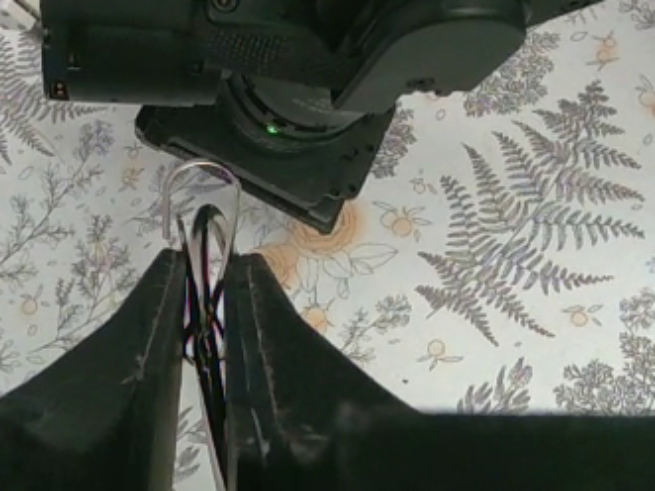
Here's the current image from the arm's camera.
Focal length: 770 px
Please compute the straight-line distance between the spot at pixel (113, 30) and the spot at pixel (572, 422). [cm] Digits only.
=> 19.2
How far does the spot at pixel (572, 422) lie from the point of view of this shot (cm)? Digits only.
=> 3.6
How far is the spot at pixel (161, 218) from me, looking through this camera (cm)? Digits only.
=> 44.0
What's the camera depth reading for the spot at pixel (113, 30) (cm)? Digits only.
=> 20.3
What depth would a depth sensor at the camera report for the spot at pixel (456, 280) (cm)? Digits only.
=> 42.5
